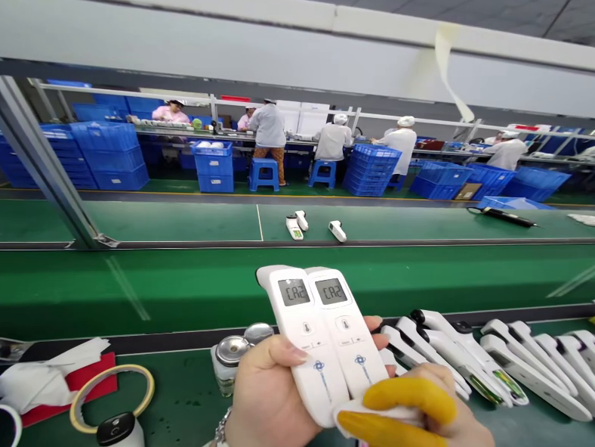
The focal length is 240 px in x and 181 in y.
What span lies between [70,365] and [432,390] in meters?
0.460

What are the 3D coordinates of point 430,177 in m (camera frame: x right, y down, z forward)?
(1.935, -0.862, 3.661)

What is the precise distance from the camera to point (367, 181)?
3.328 metres

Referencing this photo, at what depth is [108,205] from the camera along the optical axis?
2.987 ft

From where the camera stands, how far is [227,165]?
2.892m

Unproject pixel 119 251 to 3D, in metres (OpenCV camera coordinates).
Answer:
(-0.498, 0.105, 0.627)

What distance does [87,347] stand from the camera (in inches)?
12.77

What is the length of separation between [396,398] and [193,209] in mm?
913

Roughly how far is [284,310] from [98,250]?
664 millimetres

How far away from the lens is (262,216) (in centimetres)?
86.7

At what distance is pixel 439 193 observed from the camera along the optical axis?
3739 mm

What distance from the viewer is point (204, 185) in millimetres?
2819

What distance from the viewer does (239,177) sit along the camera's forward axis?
3553 millimetres

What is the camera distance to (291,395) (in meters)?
0.148

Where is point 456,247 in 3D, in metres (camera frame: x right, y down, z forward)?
(0.491, 0.102, 0.754)
